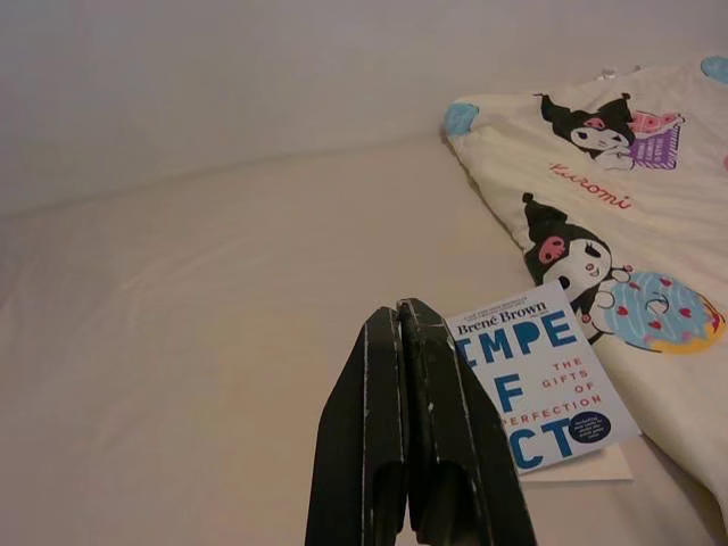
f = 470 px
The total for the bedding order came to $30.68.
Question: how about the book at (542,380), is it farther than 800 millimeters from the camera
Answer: no

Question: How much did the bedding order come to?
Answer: The bedding order came to $30.68.

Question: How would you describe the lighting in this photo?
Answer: Dim and warm

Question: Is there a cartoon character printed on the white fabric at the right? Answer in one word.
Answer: Yes

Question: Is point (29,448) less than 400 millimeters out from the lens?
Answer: no

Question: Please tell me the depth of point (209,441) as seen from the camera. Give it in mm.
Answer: roughly 468 millimeters

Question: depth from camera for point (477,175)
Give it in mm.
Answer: roughly 777 millimeters

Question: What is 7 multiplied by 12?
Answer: It is 84

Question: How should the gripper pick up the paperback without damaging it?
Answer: Grip it gently by an edge and keep it flat so the cover and pages don't bend.

